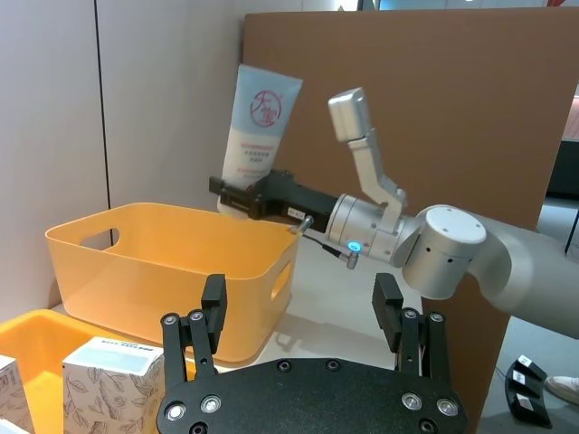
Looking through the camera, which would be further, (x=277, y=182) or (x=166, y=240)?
(x=166, y=240)

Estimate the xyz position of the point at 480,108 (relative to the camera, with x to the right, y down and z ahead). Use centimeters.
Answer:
(39.7, -22.7, 73.0)

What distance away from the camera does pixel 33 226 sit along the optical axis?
0.447 metres

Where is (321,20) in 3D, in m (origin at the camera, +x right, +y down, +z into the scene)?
(0.074, -0.447, 0.797)

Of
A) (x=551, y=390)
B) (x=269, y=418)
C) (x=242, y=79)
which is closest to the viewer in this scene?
(x=269, y=418)

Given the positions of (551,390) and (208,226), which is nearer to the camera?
(208,226)

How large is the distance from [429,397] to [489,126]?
75.5cm

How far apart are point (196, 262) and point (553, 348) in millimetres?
1825

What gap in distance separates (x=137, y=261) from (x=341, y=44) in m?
0.662

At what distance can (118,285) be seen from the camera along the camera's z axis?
16.15 inches

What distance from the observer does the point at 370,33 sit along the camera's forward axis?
2.522 ft

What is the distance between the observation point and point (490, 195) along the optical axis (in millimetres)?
763

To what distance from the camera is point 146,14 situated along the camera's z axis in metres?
0.574

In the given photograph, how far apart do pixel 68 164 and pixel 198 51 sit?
383 millimetres

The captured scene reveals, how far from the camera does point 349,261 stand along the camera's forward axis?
0.417m

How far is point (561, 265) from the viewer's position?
34.1cm

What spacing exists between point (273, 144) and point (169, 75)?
36.7 cm

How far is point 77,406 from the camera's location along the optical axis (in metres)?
0.252

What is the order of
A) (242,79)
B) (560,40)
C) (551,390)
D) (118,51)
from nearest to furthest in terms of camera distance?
(242,79) < (118,51) < (560,40) < (551,390)

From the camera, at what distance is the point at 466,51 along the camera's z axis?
715mm

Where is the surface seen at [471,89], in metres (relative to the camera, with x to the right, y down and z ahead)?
(0.377, -0.265, 0.727)

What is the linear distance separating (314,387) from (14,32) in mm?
487

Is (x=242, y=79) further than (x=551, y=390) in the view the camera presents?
No
